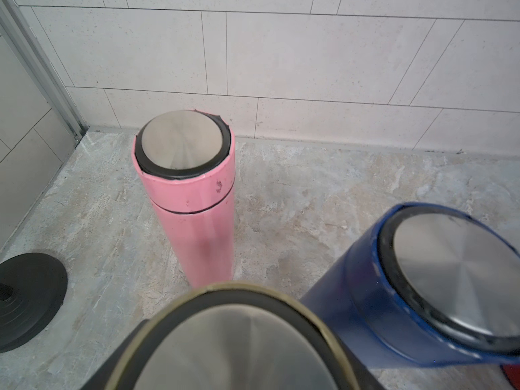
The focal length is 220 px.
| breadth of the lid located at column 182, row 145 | 0.055 meters |
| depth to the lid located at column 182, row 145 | 0.131 meters |
